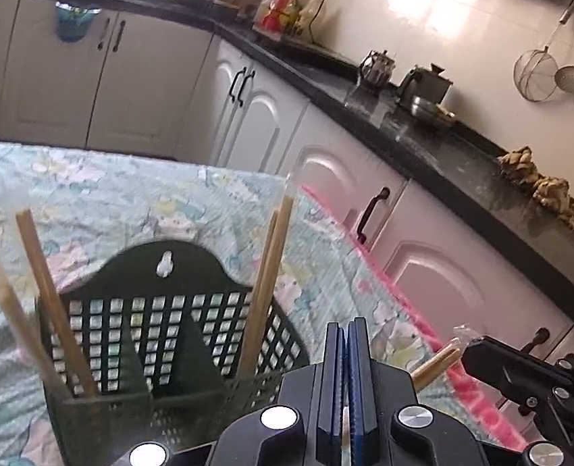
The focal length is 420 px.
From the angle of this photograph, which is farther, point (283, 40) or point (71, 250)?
point (283, 40)

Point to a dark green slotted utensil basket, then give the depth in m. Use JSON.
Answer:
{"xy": [177, 348], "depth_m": 0.301}

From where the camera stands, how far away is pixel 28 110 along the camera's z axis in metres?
1.363

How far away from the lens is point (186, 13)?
4.753 feet

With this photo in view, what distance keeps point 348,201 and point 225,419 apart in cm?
63.7

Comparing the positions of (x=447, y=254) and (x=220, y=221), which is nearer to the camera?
(x=220, y=221)

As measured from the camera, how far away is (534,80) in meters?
0.979

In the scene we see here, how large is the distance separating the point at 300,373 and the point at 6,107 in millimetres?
1724

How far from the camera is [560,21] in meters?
0.903

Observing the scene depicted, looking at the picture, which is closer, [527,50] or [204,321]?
[204,321]

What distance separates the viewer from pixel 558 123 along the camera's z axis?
947mm

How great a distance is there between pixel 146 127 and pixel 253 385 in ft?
5.301

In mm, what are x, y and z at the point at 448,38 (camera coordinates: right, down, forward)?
(544, -685, 1264)

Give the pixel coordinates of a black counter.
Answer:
(475, 159)

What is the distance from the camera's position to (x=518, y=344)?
527 mm

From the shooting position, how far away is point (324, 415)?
83 millimetres

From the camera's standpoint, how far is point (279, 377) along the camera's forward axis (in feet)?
0.885

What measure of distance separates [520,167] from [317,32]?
132.8 centimetres

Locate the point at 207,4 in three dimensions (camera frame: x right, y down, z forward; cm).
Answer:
(-39.7, -105.7, 171.4)
